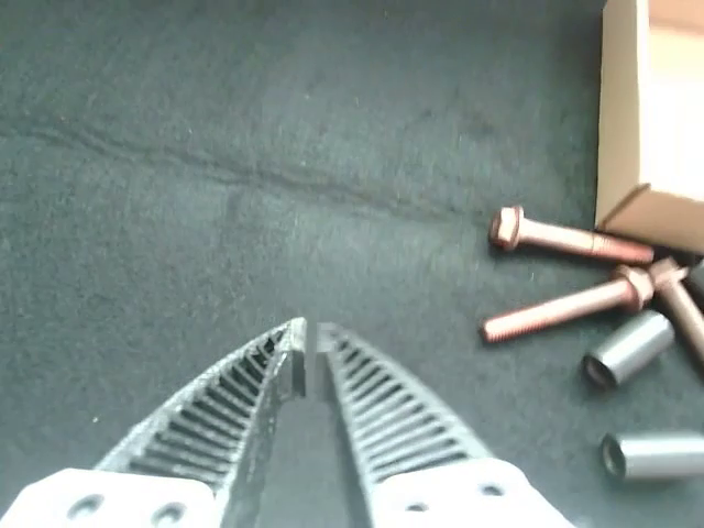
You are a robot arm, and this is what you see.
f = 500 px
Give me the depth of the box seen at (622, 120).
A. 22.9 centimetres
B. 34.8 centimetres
A
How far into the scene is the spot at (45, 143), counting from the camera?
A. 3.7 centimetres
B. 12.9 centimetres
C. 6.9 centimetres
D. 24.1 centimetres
D
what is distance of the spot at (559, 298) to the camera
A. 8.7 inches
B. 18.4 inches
A
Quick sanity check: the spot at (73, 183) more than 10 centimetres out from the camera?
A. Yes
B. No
A
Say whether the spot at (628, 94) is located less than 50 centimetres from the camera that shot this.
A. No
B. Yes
B
